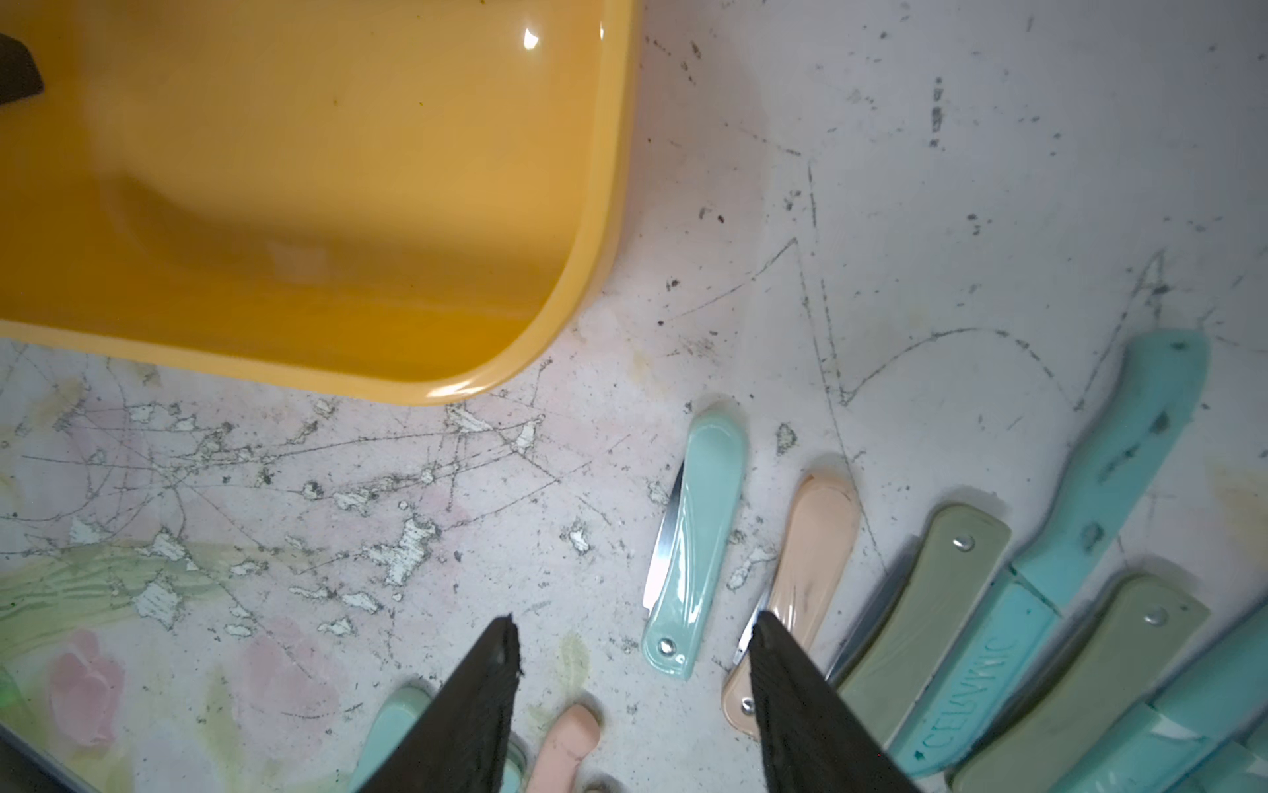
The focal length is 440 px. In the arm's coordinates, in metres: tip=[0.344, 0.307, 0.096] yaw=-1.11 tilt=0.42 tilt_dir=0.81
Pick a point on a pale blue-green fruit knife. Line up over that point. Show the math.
Pale blue-green fruit knife: at (693, 535)
Going straight down, the gripper lands at: (660, 517)
Offset right in the picture ≈ 0.013 m
Offset up in the picture ≈ -0.004 m
Picture right, in the arm's axes = (cos(yaw), sin(yaw)) = (cos(-1.11), sin(-1.11)) = (0.445, -0.896)
Picture up, in the arm's axes = (-sin(yaw), cos(yaw)) = (0.896, 0.445)
Move = offset right × picture right + offset up × picture up = 0.013 × (0.445, -0.896) + (-0.004) × (0.896, 0.445) = (0.002, -0.013) m
Target = tip + move = (0.344, 0.307) + (0.002, -0.013) = (0.346, 0.294) m
Distance to move = √(0.002² + (-0.013)²) = 0.013 m
Lined up before the move (within 0.02 m)? 0.013 < 0.02, so yes
